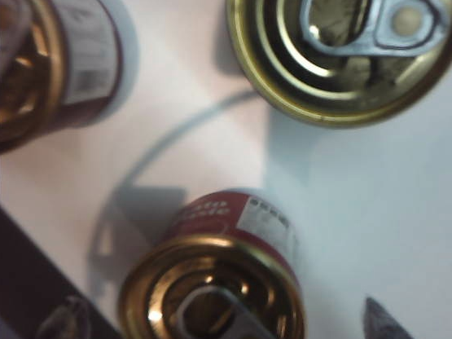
Before grasping the top can located at [342, 45], what lateral and vertical alignment move is needed? -> 2.7 centimeters right, 6.0 centimeters up
How far must the jaws travel forward to reach the level of the top can located at [342, 45]? -> about 2.5 centimeters
